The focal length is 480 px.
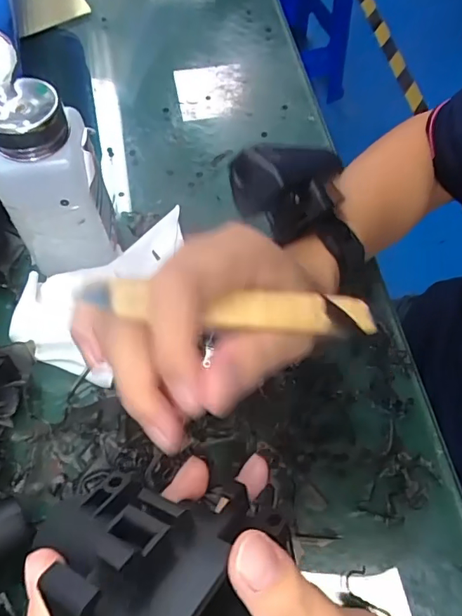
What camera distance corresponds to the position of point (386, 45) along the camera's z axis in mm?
1625

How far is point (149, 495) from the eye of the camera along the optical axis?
153mm

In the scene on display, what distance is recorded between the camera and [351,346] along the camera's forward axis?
0.32m

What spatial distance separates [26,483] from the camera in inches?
11.19

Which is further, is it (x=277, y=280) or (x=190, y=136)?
(x=190, y=136)

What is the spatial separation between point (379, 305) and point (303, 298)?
0.596 feet

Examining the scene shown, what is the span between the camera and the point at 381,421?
1.005 feet

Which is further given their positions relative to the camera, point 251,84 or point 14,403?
point 251,84

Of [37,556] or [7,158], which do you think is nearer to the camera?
[37,556]

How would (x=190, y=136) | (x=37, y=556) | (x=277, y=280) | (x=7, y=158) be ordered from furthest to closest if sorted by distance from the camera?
(x=190, y=136), (x=7, y=158), (x=277, y=280), (x=37, y=556)

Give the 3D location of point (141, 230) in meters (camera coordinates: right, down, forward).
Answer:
(-0.068, -0.059, 0.365)

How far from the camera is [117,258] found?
0.34m

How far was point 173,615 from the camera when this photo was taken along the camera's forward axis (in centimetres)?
13.0

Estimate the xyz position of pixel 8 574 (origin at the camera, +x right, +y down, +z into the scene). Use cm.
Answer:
(-11.8, 14.1, 25.6)

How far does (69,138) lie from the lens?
0.26 metres

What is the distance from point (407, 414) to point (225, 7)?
65.5cm

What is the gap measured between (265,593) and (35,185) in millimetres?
227

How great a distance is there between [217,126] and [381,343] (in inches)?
8.93

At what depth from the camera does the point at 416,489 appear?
0.949 feet

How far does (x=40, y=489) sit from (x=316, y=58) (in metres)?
1.40

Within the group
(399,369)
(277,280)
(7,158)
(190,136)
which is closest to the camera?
(277,280)

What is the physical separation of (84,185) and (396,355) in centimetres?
22.5

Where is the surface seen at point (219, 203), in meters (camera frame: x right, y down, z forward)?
(-0.009, -0.081, 0.373)
